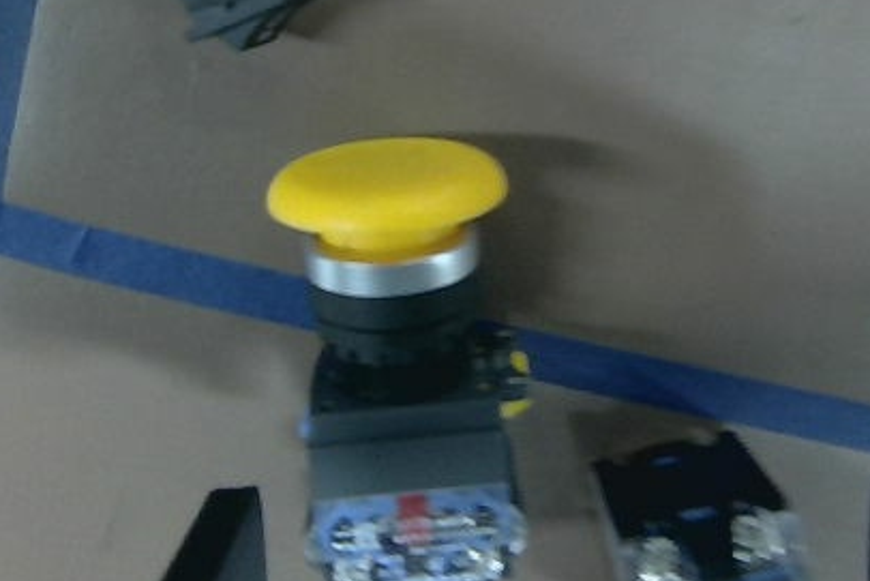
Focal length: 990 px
Operator: I'd like to know the vertical offset, gripper frame, from my fingers' line to the yellow button at (382, 200).
Robot: 5.0 cm up.
Operator: My fingers vs the yellow button at (382, 200): how far apart, left to right?
Robot: 2.8 cm to the left.
